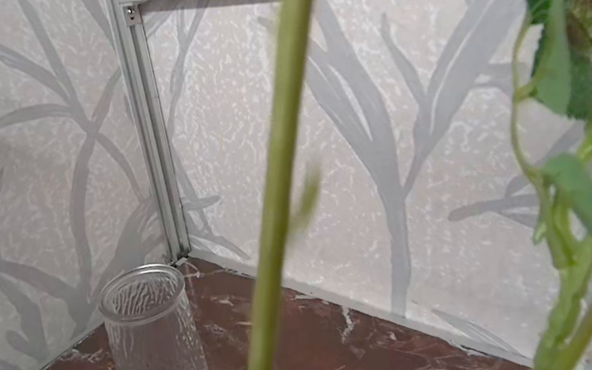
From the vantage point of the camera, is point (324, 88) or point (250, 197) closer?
point (324, 88)

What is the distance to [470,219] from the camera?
56.1 cm

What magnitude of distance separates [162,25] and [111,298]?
440 millimetres

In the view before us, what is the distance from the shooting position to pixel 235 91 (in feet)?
2.207

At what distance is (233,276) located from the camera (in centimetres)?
73.3

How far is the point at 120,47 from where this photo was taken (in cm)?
72.1

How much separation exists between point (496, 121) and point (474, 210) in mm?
93

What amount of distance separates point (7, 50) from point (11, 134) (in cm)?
9.9

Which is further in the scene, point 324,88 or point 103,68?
point 103,68

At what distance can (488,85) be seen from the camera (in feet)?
1.645

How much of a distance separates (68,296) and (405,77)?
1.785ft

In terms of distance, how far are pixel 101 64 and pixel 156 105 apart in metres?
0.100

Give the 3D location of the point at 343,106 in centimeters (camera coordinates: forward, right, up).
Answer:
(59.2, 4.9, 8.3)

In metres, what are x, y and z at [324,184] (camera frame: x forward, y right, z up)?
(0.649, 0.031, -0.001)

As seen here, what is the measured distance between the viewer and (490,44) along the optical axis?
48.7 centimetres

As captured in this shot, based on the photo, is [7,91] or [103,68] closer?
[7,91]

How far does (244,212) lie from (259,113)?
15.7 cm

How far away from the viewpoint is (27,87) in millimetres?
619

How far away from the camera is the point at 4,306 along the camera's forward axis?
24.62 inches

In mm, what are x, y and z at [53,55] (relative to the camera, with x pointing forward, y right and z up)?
(643, -328, 162)

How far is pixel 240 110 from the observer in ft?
2.233
